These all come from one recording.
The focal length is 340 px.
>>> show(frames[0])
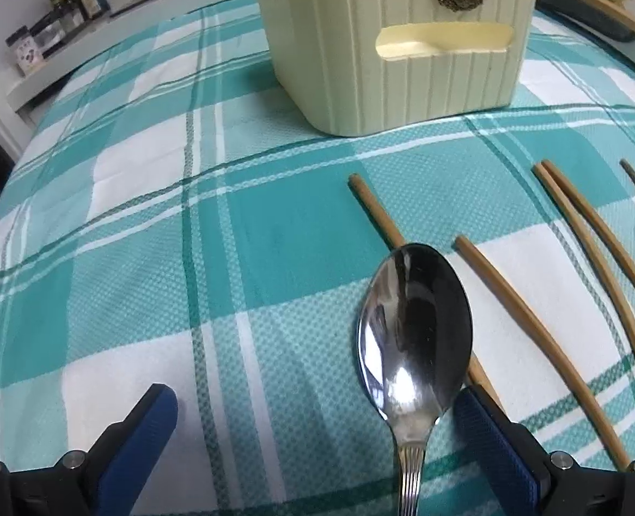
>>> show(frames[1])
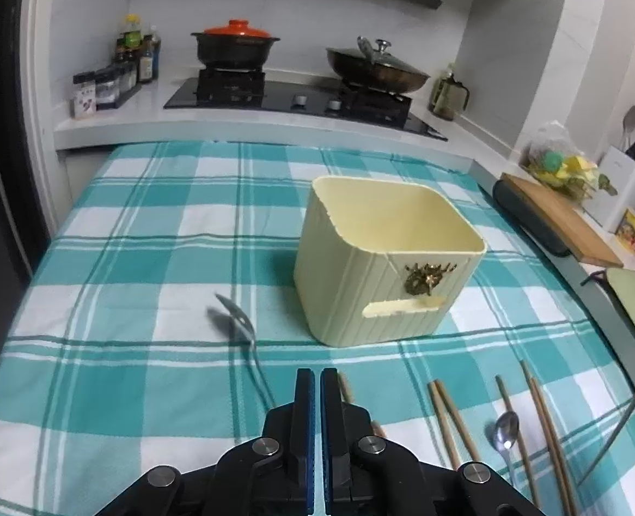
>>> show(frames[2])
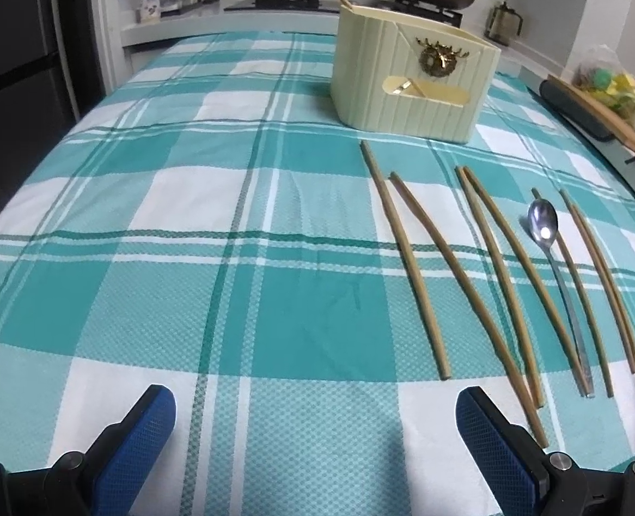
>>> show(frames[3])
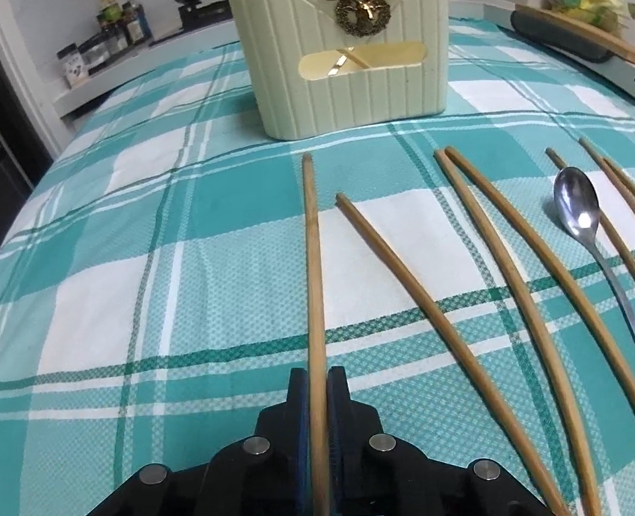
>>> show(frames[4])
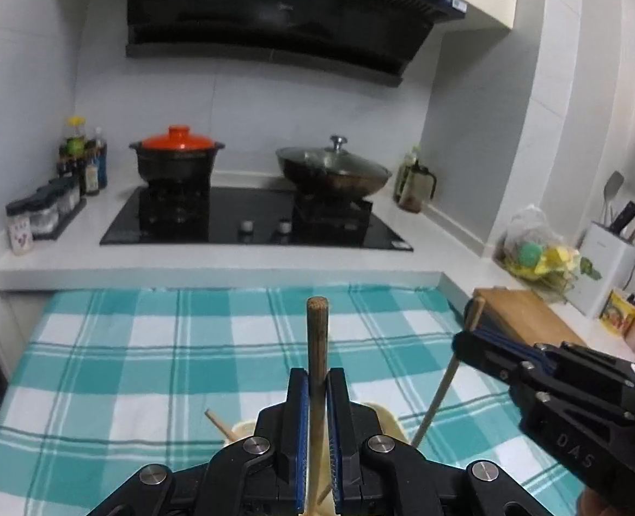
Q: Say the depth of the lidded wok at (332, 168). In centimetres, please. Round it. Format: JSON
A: {"value_cm": 78}
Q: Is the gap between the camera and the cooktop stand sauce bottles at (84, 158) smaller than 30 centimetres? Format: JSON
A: {"value": false}
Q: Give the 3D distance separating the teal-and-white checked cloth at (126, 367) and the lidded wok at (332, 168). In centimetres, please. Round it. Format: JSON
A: {"value_cm": 60}
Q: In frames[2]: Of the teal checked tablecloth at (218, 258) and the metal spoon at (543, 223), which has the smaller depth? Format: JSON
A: {"value": "teal checked tablecloth"}
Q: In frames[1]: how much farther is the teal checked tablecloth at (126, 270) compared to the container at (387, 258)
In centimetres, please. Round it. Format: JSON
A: {"value_cm": 9}
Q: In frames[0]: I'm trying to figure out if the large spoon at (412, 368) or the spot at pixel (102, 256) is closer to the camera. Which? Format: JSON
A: {"value": "large spoon at (412, 368)"}
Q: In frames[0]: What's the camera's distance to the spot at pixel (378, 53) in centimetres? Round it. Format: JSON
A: {"value_cm": 14}
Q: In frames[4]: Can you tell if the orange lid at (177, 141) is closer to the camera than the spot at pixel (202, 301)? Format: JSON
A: {"value": false}
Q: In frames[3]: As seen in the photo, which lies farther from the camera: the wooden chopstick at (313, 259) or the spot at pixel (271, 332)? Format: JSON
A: {"value": "wooden chopstick at (313, 259)"}
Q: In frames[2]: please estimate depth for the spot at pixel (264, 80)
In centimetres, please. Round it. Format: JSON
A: {"value_cm": 42}
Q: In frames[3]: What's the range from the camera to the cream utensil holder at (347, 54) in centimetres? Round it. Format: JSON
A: {"value_cm": 20}
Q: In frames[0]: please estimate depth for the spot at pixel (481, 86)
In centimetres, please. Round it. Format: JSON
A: {"value_cm": 17}
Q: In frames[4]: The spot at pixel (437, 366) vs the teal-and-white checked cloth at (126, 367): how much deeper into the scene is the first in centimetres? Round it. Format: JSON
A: {"value_cm": 13}
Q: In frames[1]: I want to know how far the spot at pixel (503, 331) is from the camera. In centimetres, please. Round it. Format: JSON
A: {"value_cm": 39}
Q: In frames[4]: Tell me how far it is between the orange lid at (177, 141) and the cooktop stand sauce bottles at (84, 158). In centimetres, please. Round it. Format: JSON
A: {"value_cm": 36}
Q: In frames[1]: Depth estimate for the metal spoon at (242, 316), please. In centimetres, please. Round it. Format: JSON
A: {"value_cm": 33}
